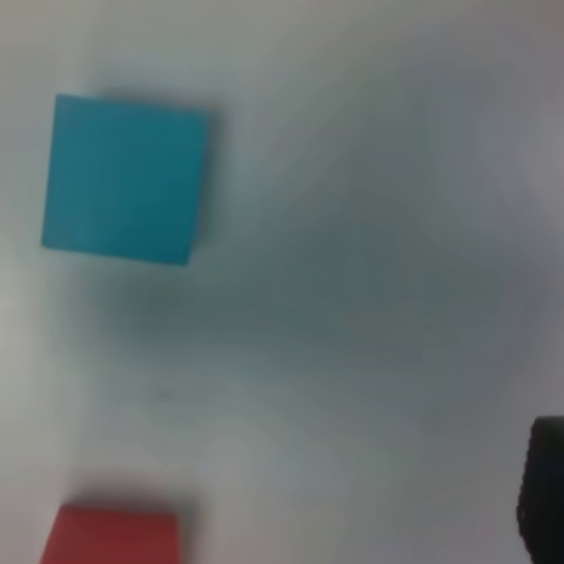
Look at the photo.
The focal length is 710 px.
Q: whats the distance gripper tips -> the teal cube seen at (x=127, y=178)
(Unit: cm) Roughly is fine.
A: around 9 cm
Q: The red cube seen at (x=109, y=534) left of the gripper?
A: yes
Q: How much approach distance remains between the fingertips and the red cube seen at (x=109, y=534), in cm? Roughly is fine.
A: around 7 cm
